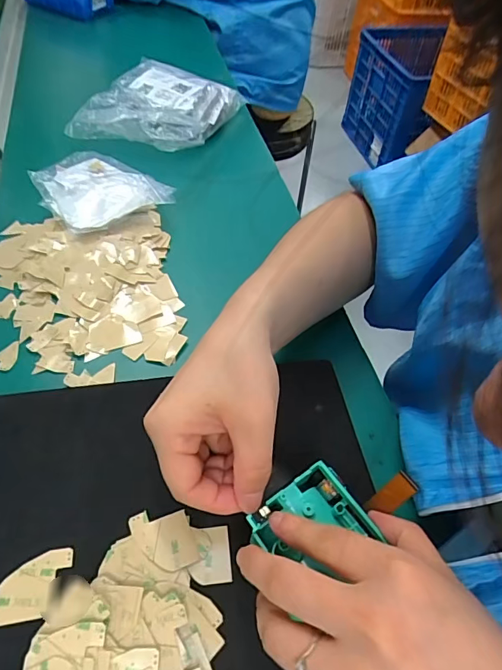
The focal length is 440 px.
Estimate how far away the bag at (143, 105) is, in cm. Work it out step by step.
Opposite edges: (65, 134), (243, 101)
Actual size ≈ 22.1 cm
Size in the image = √((243 - 65)² + (134 - 101)²) = 181 px
Depth = focal length · actual size / size in the image = 440 · 22.1 / 181 = 53.7 cm
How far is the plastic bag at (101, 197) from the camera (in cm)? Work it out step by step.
Opposite edges: (29, 173), (174, 197)
Actual size ≈ 15.0 cm
Size in the image = √((174 - 29)² + (197 - 173)²) = 147 px
Depth = focal length · actual size / size in the image = 440 · 15.0 / 147 = 44.9 cm
